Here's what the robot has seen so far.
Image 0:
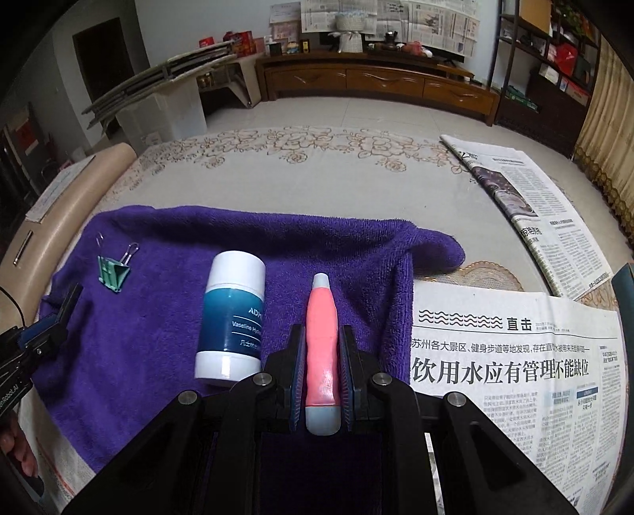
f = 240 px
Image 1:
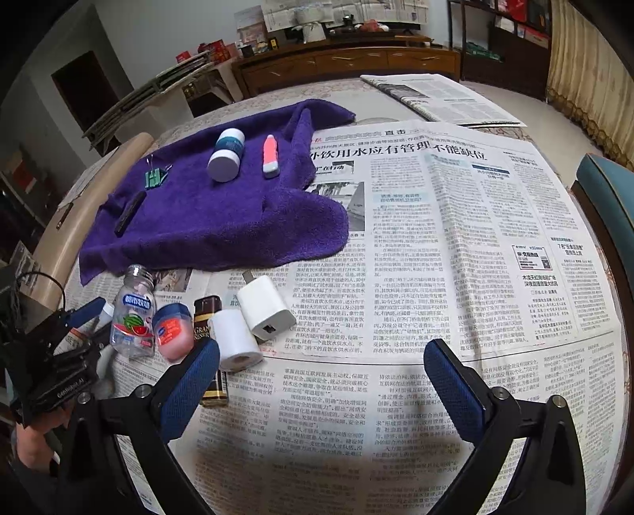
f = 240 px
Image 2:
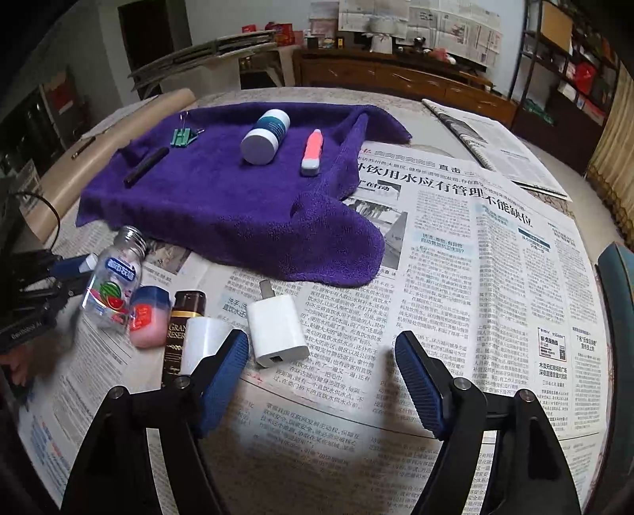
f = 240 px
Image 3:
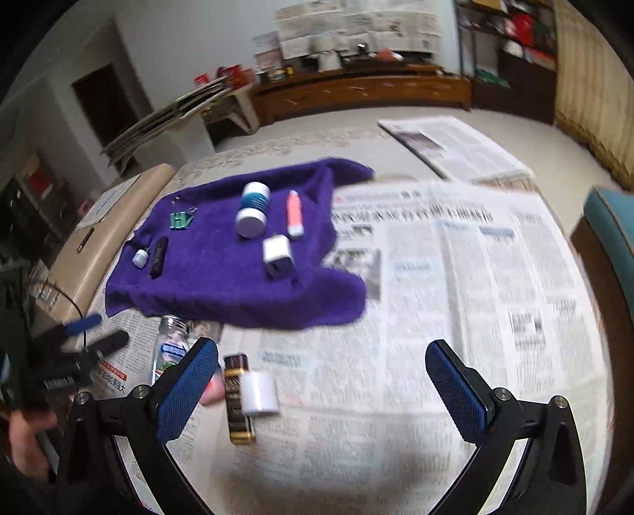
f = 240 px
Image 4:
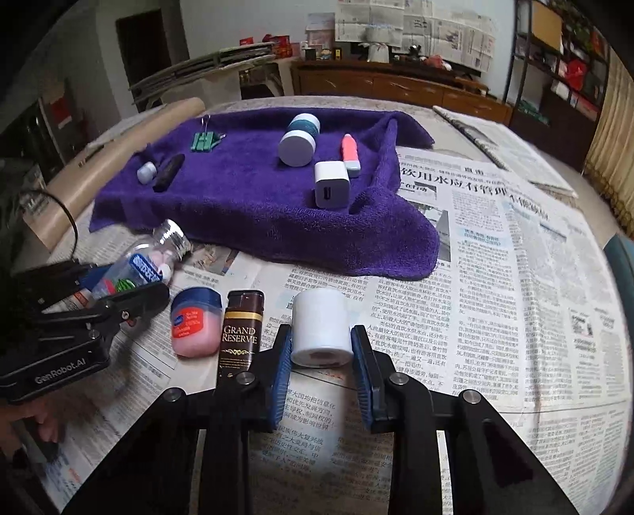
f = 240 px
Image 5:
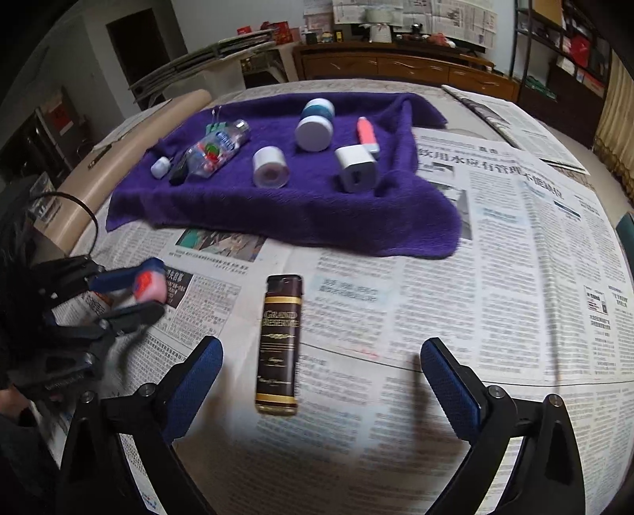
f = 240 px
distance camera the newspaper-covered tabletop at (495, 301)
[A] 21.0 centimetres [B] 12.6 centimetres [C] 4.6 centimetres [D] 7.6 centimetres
B
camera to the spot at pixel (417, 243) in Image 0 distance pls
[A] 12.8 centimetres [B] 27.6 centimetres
A
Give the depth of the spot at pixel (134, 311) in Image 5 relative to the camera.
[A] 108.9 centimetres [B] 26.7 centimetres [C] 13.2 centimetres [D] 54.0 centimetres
C
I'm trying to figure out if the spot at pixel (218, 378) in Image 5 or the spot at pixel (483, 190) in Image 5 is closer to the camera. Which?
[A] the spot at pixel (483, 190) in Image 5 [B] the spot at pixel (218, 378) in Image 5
B
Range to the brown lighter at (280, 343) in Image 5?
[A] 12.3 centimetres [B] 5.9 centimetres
A
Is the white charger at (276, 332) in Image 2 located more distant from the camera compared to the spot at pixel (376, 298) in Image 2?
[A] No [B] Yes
A
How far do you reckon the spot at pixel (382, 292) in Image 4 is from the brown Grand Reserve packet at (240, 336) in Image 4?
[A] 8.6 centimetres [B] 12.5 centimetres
A
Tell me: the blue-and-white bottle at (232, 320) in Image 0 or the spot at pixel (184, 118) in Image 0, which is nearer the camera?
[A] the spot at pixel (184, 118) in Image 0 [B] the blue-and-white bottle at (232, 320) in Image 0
B
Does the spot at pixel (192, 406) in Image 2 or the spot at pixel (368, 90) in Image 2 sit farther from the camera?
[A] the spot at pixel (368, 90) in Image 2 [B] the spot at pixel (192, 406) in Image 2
A
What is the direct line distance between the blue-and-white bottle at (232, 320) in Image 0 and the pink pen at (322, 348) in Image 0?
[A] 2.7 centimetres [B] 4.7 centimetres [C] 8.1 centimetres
B
